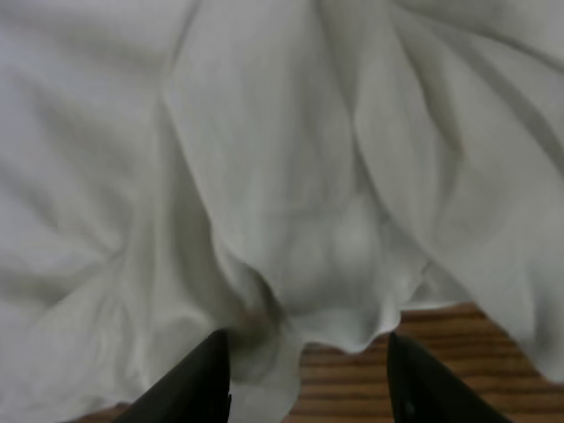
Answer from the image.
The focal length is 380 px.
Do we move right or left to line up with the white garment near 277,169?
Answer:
left
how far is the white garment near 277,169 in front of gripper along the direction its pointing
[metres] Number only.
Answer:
0.029
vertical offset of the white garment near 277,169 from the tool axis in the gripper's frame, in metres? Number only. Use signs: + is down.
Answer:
-0.038
